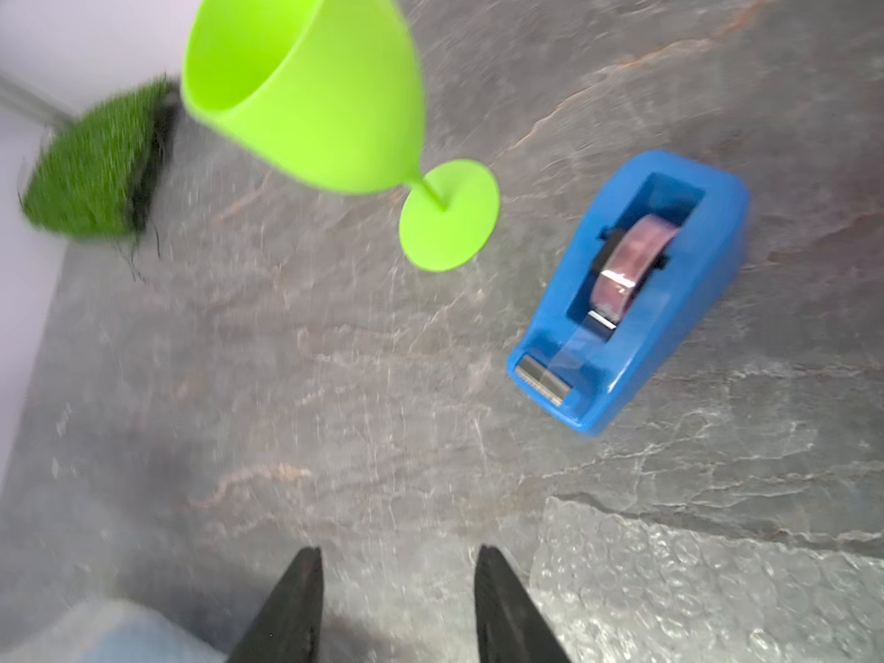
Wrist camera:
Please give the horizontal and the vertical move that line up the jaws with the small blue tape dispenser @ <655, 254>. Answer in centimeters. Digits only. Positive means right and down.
10.2, -4.1
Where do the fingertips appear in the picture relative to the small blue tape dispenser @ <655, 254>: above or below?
below
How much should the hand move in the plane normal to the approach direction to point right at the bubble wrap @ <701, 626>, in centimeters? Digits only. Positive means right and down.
12.6, 8.9
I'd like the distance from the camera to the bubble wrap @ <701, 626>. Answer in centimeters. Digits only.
17.3
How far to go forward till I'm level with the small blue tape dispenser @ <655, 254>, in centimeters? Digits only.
10.0
